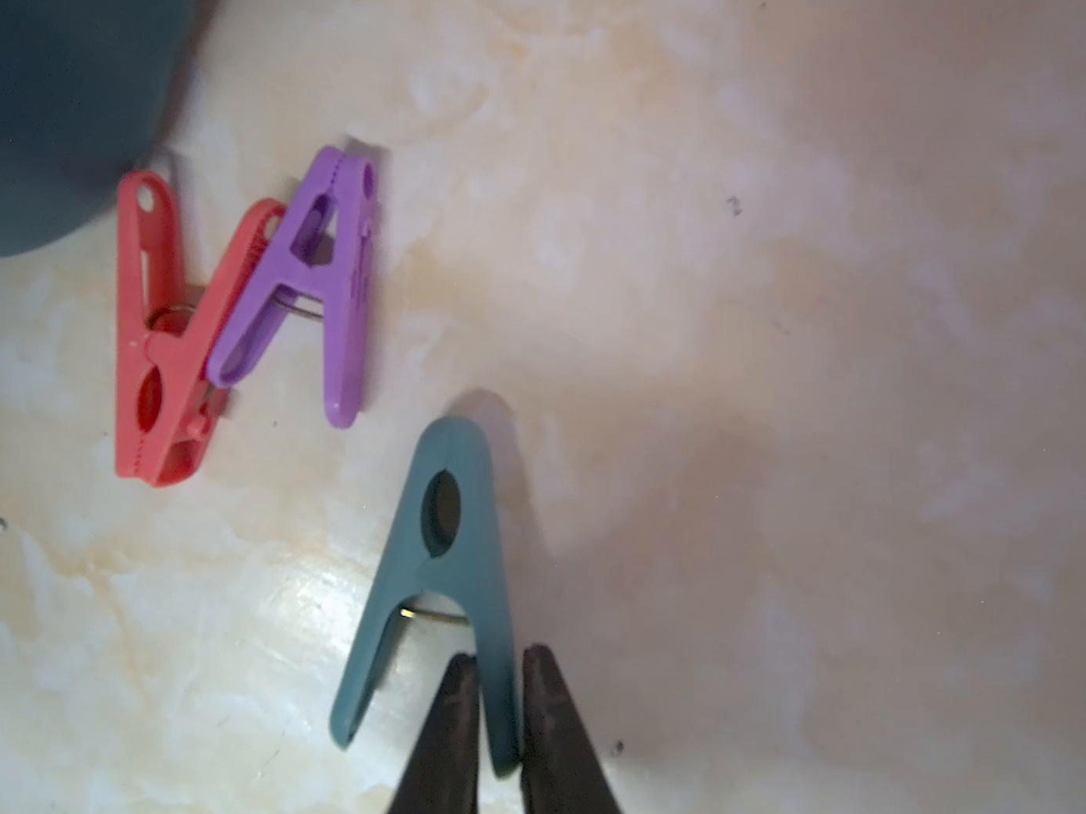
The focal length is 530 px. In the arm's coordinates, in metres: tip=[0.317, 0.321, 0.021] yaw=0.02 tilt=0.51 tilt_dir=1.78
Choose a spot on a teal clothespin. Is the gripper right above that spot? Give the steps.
Teal clothespin: at (451, 550)
Going straight down, the gripper lands at: (508, 690)
Gap right in the image ≈ -0.011 m
Gap up in the image ≈ 0.023 m
Image right, in the arm's axes = (cos(yaw), sin(yaw)) = (cos(0.02), sin(0.02)) = (1.000, 0.020)
Image up, in the arm's axes = (-sin(yaw), cos(yaw)) = (-0.020, 1.000)
Move = gap right · image right + gap up · image up = -0.011 · (1.000, 0.020) + 0.023 · (-0.020, 1.000) = (-0.011, 0.023) m
Target = tip + move = (0.317, 0.321) + (-0.011, 0.023) = (0.306, 0.344) m
Length of the move = √((-0.011)² + 0.023²) = 0.025 m
Lined up (within 0.02 m)? 0.025 ≥ 0.02, so no
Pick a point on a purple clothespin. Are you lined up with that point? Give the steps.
Purple clothespin: at (329, 273)
Going straight down, the gripper lands at: (508, 690)
Gap right in the image ≈ -0.034 m
Gap up in the image ≈ 0.071 m
Image right, in the arm's axes = (cos(yaw), sin(yaw)) = (cos(0.02), sin(0.02)) = (1.000, 0.020)
Image up, in the arm's axes = (-sin(yaw), cos(yaw)) = (-0.020, 1.000)
Move = gap right · image right + gap up · image up = -0.034 · (1.000, 0.020) + 0.071 · (-0.020, 1.000) = (-0.035, 0.070) m
Target = tip + move = (0.317, 0.321) + (-0.035, 0.070) = (0.282, 0.391) m
Length of the move = √((-0.035)² + 0.070²) = 0.078 m
Lined up (within 0.02 m)? 0.078 ≥ 0.02, so no
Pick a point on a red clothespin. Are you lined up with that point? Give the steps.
Red clothespin: at (159, 339)
Going straight down, the gripper lands at: (508, 690)
Gap right in the image ≈ -0.067 m
Gap up in the image ≈ 0.059 m
Image right, in the arm's axes = (cos(yaw), sin(yaw)) = (cos(0.02), sin(0.02)) = (1.000, 0.020)
Image up, in the arm's axes = (-sin(yaw), cos(yaw)) = (-0.020, 1.000)
Move = gap right · image right + gap up · image up = -0.067 · (1.000, 0.020) + 0.059 · (-0.020, 1.000) = (-0.068, 0.058) m
Target = tip + move = (0.317, 0.321) + (-0.068, 0.058) = (0.249, 0.379) m
Length of the move = √((-0.068)² + 0.058²) = 0.089 m
Lined up (within 0.02 m)? 0.089 ≥ 0.02, so no
